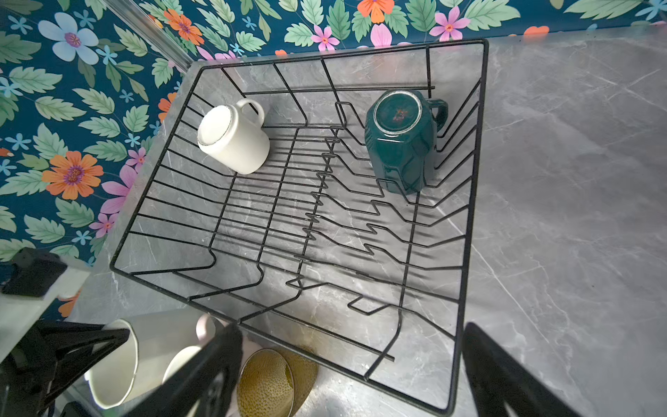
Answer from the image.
> From the camera's view, which side of the dark green mug at (404, 126) faces away from the white mug at (232, 139), left or right, so a sideways reach there won't hit the white mug at (232, 139)?
Right
> If I put my fingers on the left side of the dark green mug at (404, 126), from the camera's view, are they between the dark green mug at (404, 126) and the white mug at (232, 139)?
Yes
